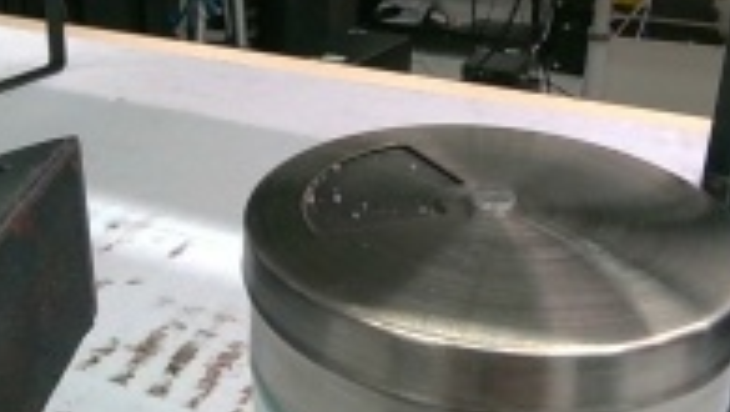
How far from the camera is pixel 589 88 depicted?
1.64m

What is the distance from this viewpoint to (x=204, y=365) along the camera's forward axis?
22.2 centimetres

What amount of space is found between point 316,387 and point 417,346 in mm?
12

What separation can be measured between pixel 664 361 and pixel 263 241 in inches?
1.37

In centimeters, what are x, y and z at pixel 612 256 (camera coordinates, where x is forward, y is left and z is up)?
(7.3, -2.2, -0.4)

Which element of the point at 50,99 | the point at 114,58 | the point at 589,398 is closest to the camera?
the point at 589,398

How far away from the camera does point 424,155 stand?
0.09 metres

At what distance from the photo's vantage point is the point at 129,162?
346 millimetres

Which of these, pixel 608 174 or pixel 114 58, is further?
pixel 114 58

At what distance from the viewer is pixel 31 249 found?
8.1 cm

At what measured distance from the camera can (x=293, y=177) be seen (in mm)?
87

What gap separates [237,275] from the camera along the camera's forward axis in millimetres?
266

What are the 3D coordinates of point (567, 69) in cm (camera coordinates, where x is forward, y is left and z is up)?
(248.8, -62.3, 42.4)

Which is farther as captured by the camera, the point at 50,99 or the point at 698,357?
the point at 50,99

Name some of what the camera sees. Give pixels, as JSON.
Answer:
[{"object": "glass shaker jar", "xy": [496, 365]}]

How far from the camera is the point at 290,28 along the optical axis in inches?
95.84

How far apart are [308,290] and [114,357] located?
17.3cm
